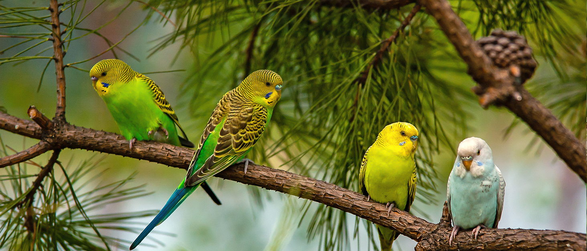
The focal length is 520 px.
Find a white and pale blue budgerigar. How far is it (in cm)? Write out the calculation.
Position in the image: (474, 188)
Edge pixels: (475, 239), (476, 138)
Size in pixels = sqrt((476 - 475)^2 + (239 - 138)^2) = 101 px
True size: about 8.5 cm
Depth = focal length * true size / size in pixels = 520 * 8.5 / 101 = 43.8 cm
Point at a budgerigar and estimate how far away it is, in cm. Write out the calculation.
Position in the image: (138, 106)
Edge pixels: (97, 63), (220, 204)
Size in pixels = sqrt((220 - 97)^2 + (204 - 63)^2) = 187 px
True size: about 18.7 cm
Depth = focal length * true size / size in pixels = 520 * 18.7 / 187 = 52.0 cm
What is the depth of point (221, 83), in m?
0.733
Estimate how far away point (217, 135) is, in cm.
48.5
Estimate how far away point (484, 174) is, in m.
0.438
